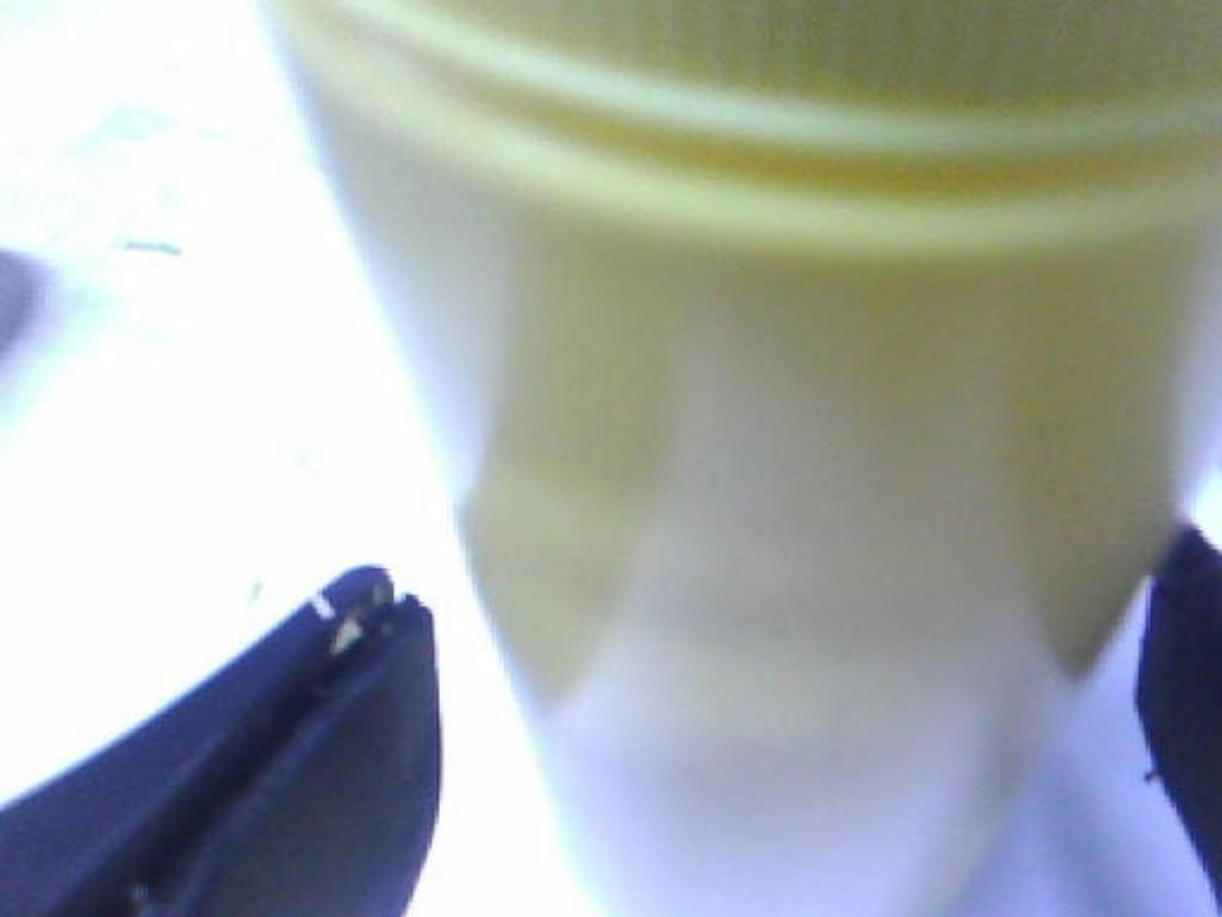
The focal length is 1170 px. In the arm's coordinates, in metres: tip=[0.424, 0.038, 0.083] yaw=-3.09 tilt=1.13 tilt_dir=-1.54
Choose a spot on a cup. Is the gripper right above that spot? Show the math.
Cup: at (855, 168)
Spot straight below the gripper: (786, 641)
Error right in the image ≈ 0.005 m
Error up in the image ≈ 0.018 m
Image right, in the arm's axes = (cos(yaw), sin(yaw)) = (cos(-3.09), sin(-3.09)) = (-0.999, -0.052)
Image up, in the arm's axes = (-sin(yaw), cos(yaw)) = (0.052, -0.999)
Move = error right × image right + error up × image up = 0.005 × (-0.999, -0.052) + 0.018 × (0.052, -0.999) = (-0.004, -0.018) m
Goal = tip + move = (0.424, 0.038) + (-0.004, -0.018) = (0.420, 0.020) m
Length of the move = √((-0.004)² + (-0.018)²) = 0.018 m
Lined up (within 0.02 m)? 0.018 < 0.02, so yes
